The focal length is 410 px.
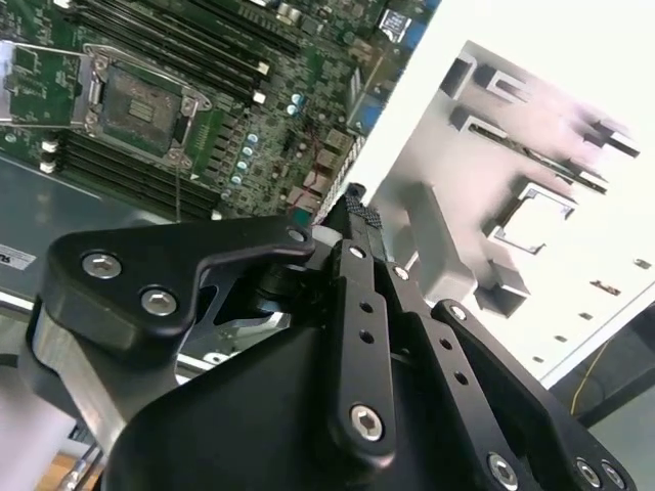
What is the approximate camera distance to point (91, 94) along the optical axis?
32.1cm

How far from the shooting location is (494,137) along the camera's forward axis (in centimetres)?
32.8

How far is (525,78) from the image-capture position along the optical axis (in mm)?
319

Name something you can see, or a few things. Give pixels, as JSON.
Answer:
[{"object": "white label", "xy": [15, 259]}]

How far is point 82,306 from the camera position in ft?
0.22

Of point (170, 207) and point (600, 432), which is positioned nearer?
point (170, 207)

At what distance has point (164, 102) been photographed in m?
0.33

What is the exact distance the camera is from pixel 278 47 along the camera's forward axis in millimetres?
303

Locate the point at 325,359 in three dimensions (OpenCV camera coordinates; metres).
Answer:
(0.000, 0.023, 0.079)

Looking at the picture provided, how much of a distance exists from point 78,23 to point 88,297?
32.5 cm

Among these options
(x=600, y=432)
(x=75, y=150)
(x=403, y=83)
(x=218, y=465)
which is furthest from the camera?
(x=600, y=432)

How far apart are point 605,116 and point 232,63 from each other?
0.31 metres

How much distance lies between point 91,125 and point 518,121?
358 mm

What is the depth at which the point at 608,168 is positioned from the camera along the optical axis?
1.162 feet

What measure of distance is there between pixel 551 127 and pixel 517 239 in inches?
4.12

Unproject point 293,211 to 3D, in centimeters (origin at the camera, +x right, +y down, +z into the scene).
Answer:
(-3.0, -2.9, 37.5)

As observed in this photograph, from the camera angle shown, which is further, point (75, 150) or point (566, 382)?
point (566, 382)

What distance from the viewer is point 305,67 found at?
0.31 m
